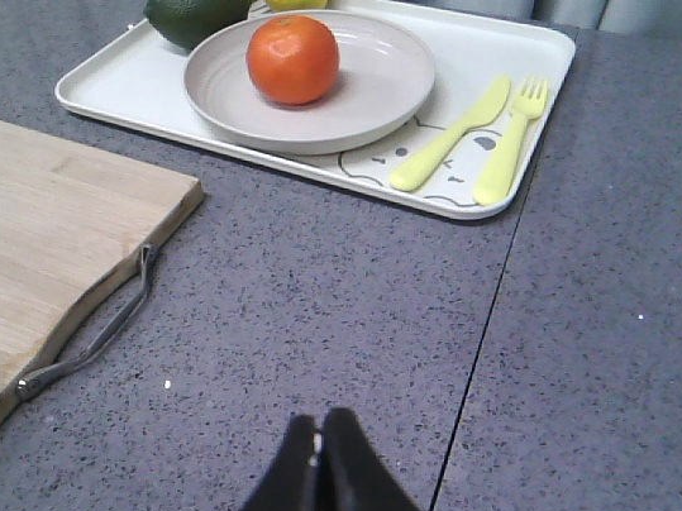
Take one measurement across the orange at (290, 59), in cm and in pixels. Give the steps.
Real size ≈ 6.9 cm
Opposite edges: (247, 59), (338, 59)
Size in the image = 338 − 247 = 91 px
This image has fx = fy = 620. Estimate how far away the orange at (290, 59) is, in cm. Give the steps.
Distance from the camera = focal length × real size ÷ size in the image = 620 × 6.9 ÷ 91 = 47.0 cm
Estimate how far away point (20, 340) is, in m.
0.334
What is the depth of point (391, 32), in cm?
54.0
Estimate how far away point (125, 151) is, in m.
0.475
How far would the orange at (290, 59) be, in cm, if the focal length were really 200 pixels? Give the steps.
Distance from the camera = focal length × real size ÷ size in the image = 200 × 6.9 ÷ 91 = 15.2 cm
